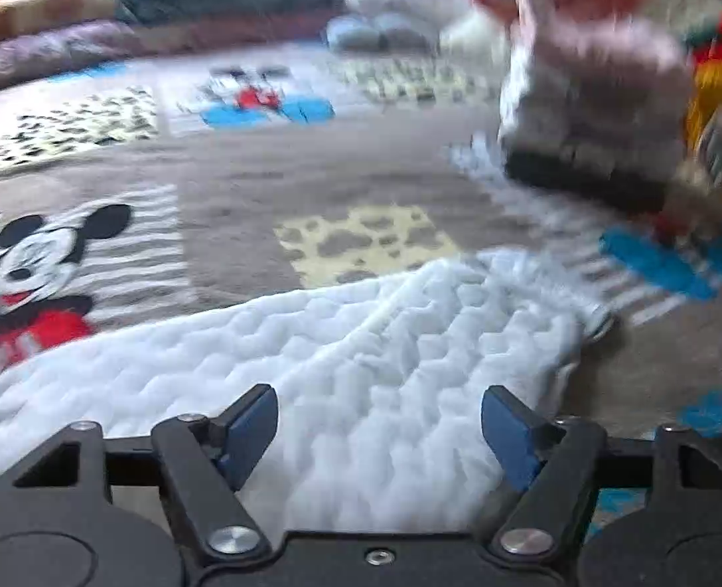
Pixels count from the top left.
In terms of distance to the camera, between pixel (292, 335) and pixel (97, 89) the larger belongs to pixel (97, 89).
Between pixel (113, 205) and pixel (67, 163), the one closer to the camera is pixel (113, 205).
The vector from pixel (67, 163) to pixel (622, 99) has a length of 646 millimetres.
Pixel (224, 253) sits 383 millimetres from the camera.
distance from pixel (224, 253) to pixel (113, 205) is roughly 153 millimetres
